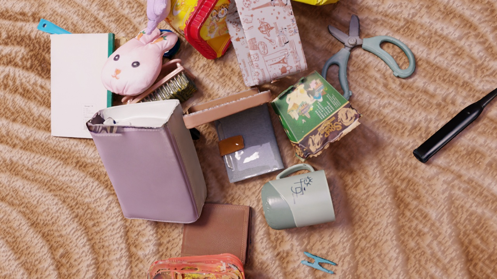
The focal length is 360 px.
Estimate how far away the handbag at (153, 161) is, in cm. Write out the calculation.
Opposite edges: (133, 103), (175, 223)
Physical size across the line of sight ≈ 20.8 cm
Size in pixels = √((175 − 133)² + (223 − 103)²) = 127 px
Distance from the camera = focal length × physical size ÷ size in pixels = 360 × 20.8 ÷ 127 = 59.0 cm
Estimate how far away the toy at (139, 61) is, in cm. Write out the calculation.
Opposite edges: (156, 27), (117, 94)
Physical size across the line of sight ≈ 14.3 cm
Size in pixels = √((156 − 117)² + (94 − 27)²) = 78 px
Distance from the camera = focal length × physical size ÷ size in pixels = 360 × 14.3 ÷ 78 = 66.0 cm
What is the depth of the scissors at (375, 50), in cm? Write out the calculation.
Opposite edges: (322, 69), (415, 69)
Physical size across the line of sight ≈ 16.3 cm
Size in pixels = 415 − 322 = 93 px
Distance from the camera = focal length × physical size ÷ size in pixels = 360 × 16.3 ÷ 93 = 63.1 cm
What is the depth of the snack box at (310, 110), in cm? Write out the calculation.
Opposite edges: (296, 154), (356, 110)
Physical size across the line of sight ≈ 11.9 cm
Size in pixels = √((356 − 296)² + (154 − 110)²) = 74 px
Distance from the camera = focal length × physical size ÷ size in pixels = 360 × 11.9 ÷ 74 = 57.9 cm
